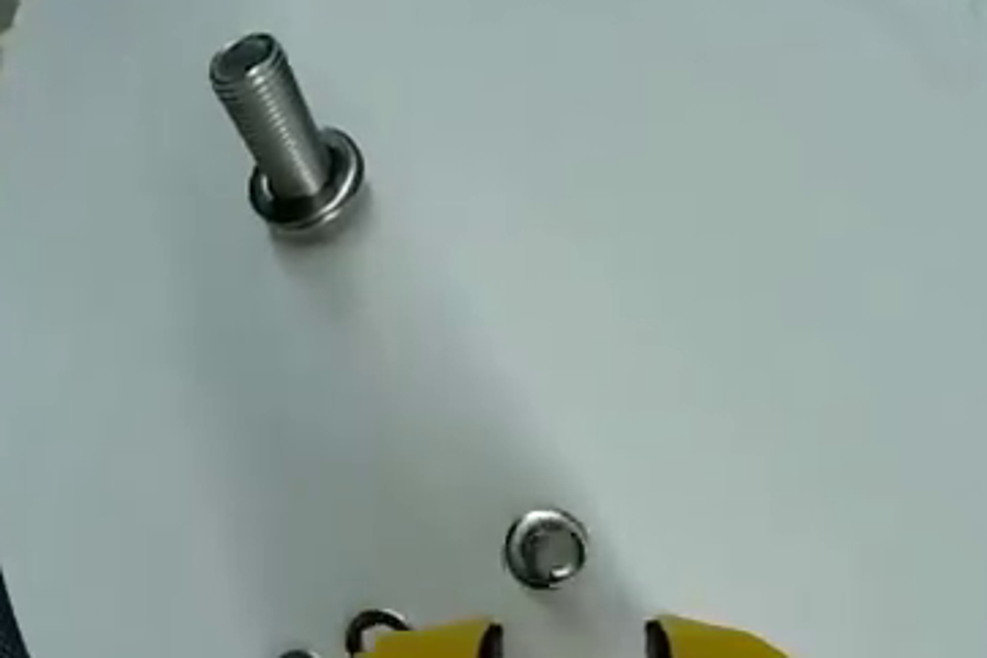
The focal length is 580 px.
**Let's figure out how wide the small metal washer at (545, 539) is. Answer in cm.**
2.1 cm

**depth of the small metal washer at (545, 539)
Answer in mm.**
142 mm

